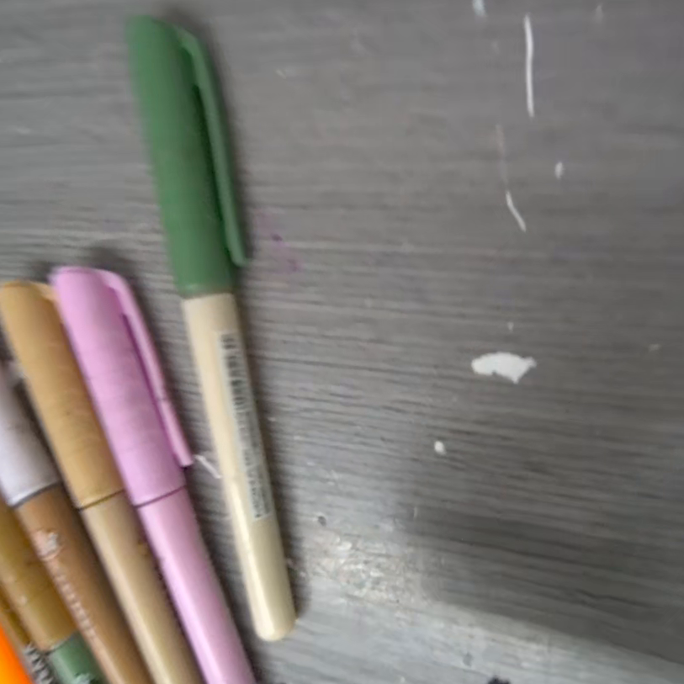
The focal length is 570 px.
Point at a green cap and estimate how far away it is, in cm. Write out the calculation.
Pixel: (171, 71)
Endpoints: (150, 160), (228, 144)
Apparent size = sqrt((228 - 150)**2 + (160 - 144)**2) = 80 px
Actual size ~ 1.8 cm
Depth = focal length * actual size / apparent size = 570 * 1.8 / 80 = 12.8 cm
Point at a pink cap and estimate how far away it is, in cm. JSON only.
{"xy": [109, 334], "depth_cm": 14.1}
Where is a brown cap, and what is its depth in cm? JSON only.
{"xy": [30, 324], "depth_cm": 14.5}
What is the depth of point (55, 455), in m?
0.148
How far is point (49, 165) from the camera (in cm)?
15.0
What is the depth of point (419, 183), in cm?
12.4
